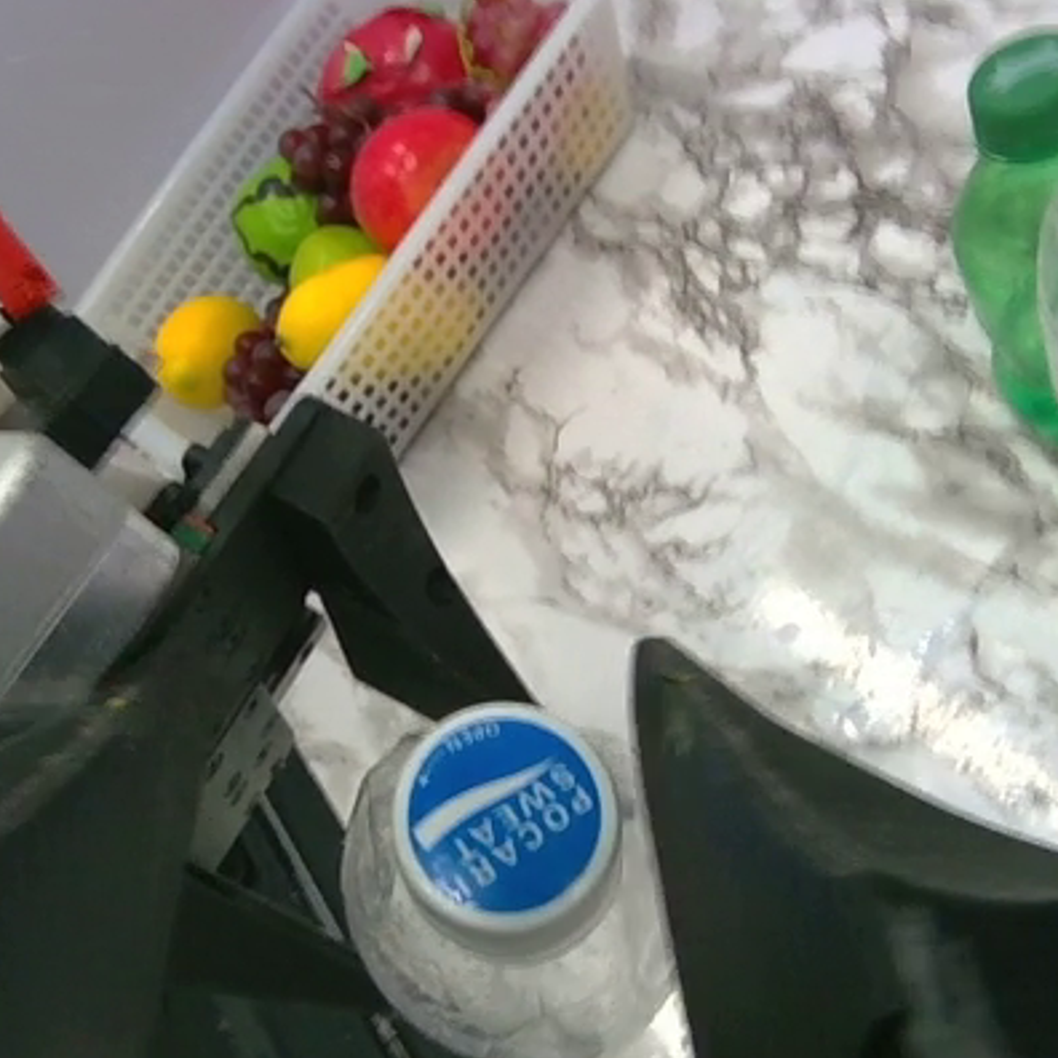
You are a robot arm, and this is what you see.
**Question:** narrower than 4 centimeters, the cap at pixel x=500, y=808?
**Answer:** yes

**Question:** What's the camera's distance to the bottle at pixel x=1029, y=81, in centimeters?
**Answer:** 27.1

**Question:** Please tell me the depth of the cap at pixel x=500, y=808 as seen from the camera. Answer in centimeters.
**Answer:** 13.1

